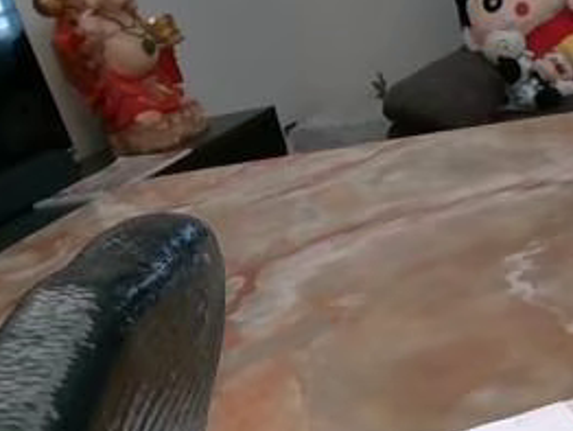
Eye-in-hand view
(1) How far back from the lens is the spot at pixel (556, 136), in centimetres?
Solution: Approx. 71.1 cm
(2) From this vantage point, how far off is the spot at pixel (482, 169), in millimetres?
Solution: Approx. 683 mm
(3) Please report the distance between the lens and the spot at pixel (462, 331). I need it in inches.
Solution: Approx. 16.7 in
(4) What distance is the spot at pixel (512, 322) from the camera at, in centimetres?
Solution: Approx. 41.9 cm
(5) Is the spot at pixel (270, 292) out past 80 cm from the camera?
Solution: No
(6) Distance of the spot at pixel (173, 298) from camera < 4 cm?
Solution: No
